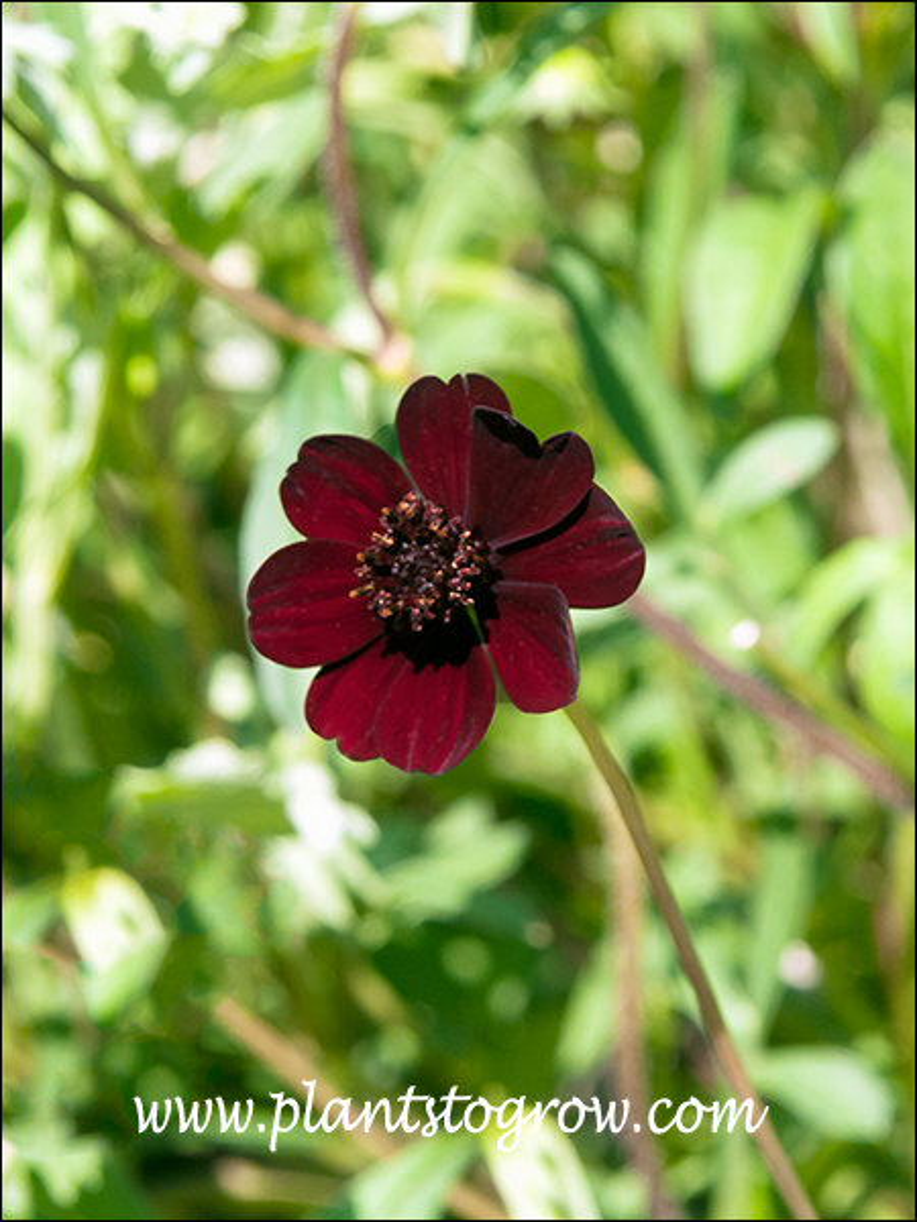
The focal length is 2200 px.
Of the cosmos bloom and the brown stem at [632, 1013], the one with the larger depth is the brown stem.
To fit around the cosmos bloom, the fingers should spread 1.6 in.
Width-wise, the narrow green leaf at [630, 379] comes in at 0.4 in.
The flower center disc measures 0.5 in across.
The brown stem at [632, 1013] measures 0.1 in across.
